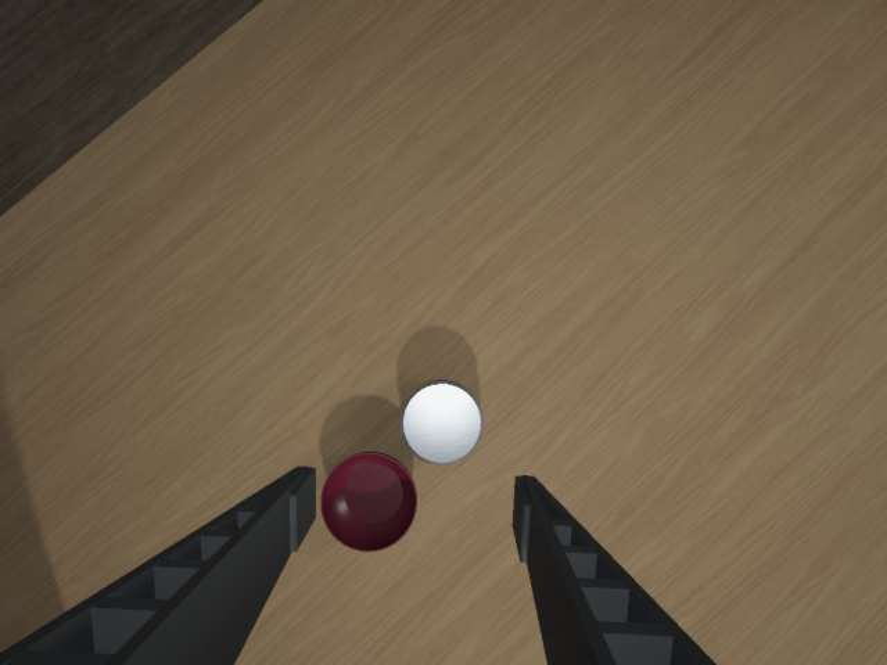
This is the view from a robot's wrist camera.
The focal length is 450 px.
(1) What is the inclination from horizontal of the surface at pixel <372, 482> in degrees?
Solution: Approximately 0°.
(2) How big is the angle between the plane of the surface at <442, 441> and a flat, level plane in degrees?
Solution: Approximately 0°.
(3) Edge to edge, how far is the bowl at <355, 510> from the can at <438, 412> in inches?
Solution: Approximately 0.6 inches.
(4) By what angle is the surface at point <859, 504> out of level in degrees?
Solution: Approximately 0°.
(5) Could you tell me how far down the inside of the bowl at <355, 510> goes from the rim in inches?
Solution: Approximately 1.2 inches.
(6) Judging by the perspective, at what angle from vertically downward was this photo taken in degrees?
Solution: Approximately 5°.
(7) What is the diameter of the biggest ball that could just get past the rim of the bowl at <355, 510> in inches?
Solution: Approximately 3.6 inches.
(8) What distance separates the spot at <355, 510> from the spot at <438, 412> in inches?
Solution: Approximately 5.5 inches.
